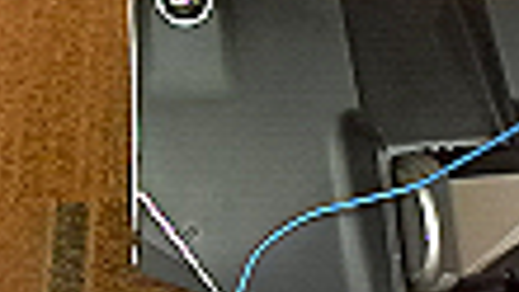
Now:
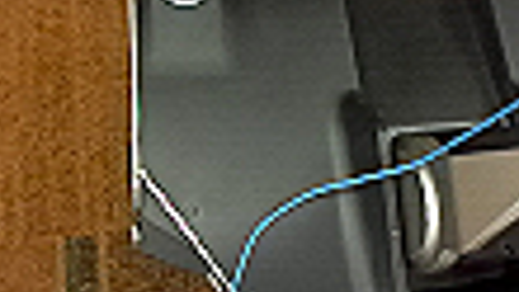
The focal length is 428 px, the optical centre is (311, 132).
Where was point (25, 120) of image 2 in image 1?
[36, 85]
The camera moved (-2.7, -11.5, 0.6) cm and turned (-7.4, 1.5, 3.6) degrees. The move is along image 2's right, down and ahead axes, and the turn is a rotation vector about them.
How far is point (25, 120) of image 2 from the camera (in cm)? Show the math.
In image 1: (36, 85)
Lens distortion: small
Corrected for the turn = (36, 85) rotated by (7.4, -1.5, -3.6) degrees = (10, 45)
Parallax in y = 45 - 120 = -75 px
Pixels from centre = 45 - 132 = -87 px
Depth = (focal length · move down - pixels from centre · move ahead) / parallax = (428 · (-11.5) - (-87) · 0.6) / (-75) = (-4922 - (-52.2)) / (-75) = -4869.8 / (-75) = 64.9 cm
